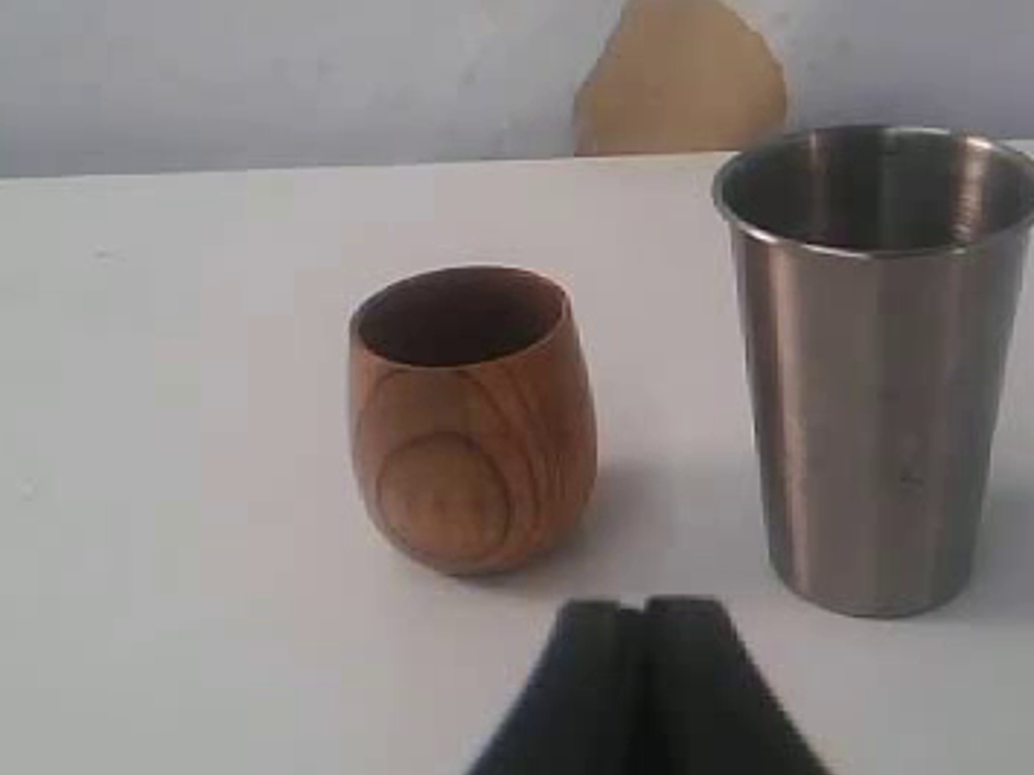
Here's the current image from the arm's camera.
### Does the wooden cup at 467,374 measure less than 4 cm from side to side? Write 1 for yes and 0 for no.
0

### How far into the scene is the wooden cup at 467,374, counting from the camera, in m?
Its depth is about 0.38 m.

